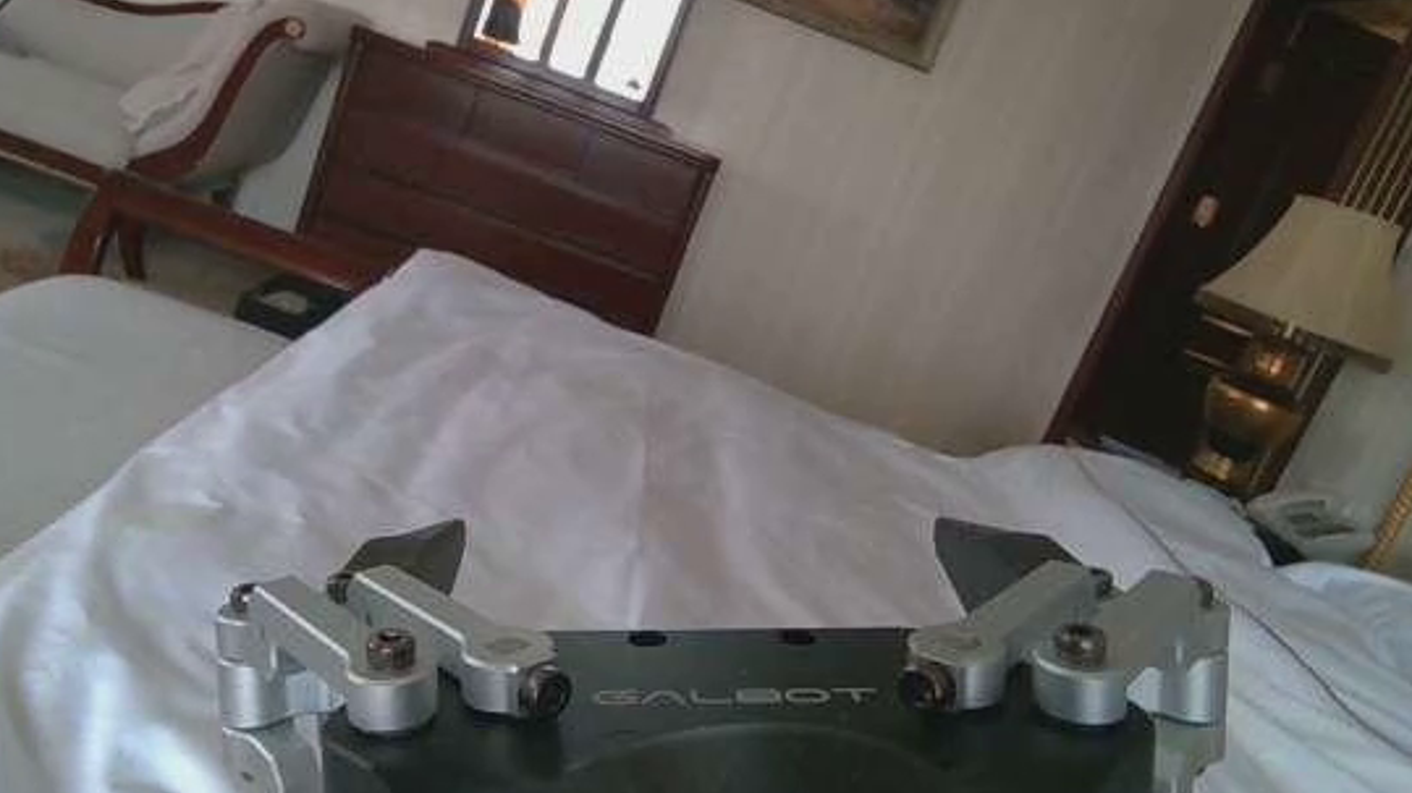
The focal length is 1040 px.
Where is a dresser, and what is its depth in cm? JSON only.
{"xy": [451, 153], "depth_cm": 316.0}
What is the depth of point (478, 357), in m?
1.31
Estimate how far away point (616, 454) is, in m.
1.14
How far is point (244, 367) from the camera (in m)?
1.47
